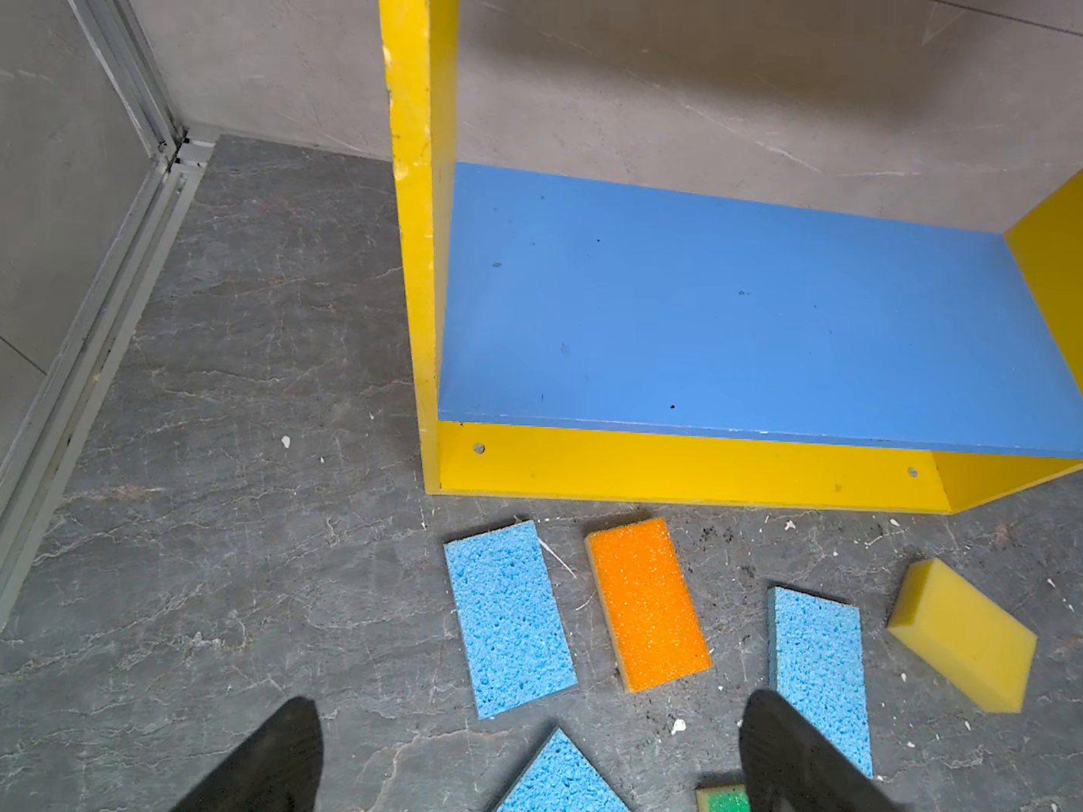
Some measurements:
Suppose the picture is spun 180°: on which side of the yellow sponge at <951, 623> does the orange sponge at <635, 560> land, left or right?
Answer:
Right
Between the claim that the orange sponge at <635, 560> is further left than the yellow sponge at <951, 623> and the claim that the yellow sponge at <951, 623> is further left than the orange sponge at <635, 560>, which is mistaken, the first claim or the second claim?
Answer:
The second claim
